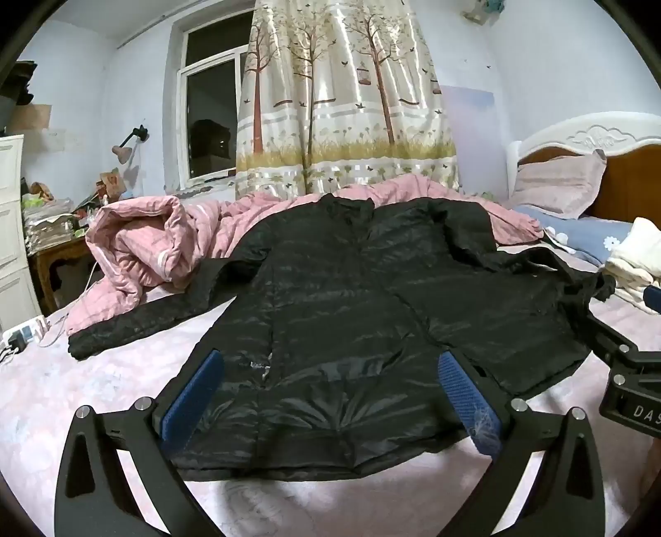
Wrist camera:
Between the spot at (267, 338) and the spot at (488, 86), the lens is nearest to the spot at (267, 338).
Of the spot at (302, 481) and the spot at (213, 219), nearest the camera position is the spot at (302, 481).
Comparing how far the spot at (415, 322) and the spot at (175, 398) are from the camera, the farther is the spot at (415, 322).
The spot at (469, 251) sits 45.6 cm from the camera.
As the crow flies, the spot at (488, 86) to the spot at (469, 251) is 146.9 cm.
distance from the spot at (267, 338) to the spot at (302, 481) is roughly 18.5 cm
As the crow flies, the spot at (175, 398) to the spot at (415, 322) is 26.0 cm.
